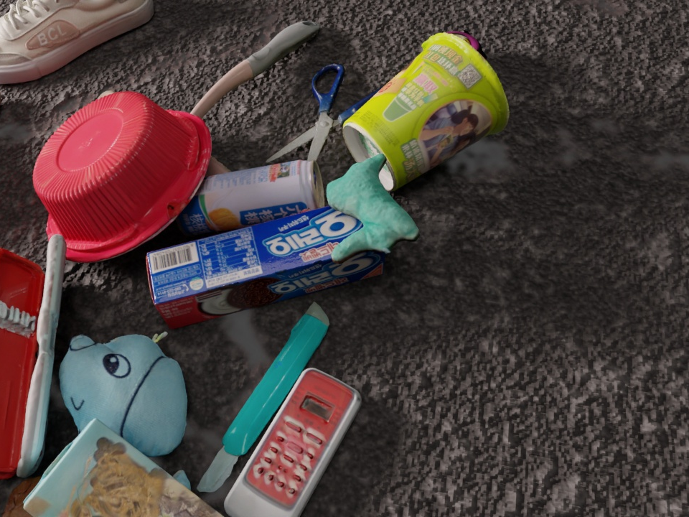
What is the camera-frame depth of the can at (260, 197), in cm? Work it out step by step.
Edges: (177, 218), (324, 188)
True size across the line of sight ~ 13.9 cm
Size in pixels = sqrt((324 - 177)**2 + (218 - 188)**2) = 150 px
Focal length ~ 660 px
Depth = focal length * true size / size in pixels = 660 * 13.9 / 150 = 61.2 cm
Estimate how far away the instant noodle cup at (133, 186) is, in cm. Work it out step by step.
Edges: (33, 171), (206, 171)
True size across the line of sight ~ 16.5 cm
Size in pixels = 206 - 33 = 173 px
Depth = focal length * true size / size in pixels = 660 * 16.5 / 173 = 62.9 cm
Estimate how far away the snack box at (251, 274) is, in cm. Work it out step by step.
Edges: (157, 310), (383, 253)
True size across the line of sight ~ 20.8 cm
Size in pixels = sqrt((383 - 157)**2 + (310 - 253)**2) = 233 px
Depth = focal length * true size / size in pixels = 660 * 20.8 / 233 = 58.9 cm
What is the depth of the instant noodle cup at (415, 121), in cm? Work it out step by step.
Edges: (348, 150), (493, 69)
True size across the line of sight ~ 15.7 cm
Size in pixels = sqrt((493 - 348)**2 + (150 - 69)**2) = 166 px
Depth = focal length * true size / size in pixels = 660 * 15.7 / 166 = 62.4 cm
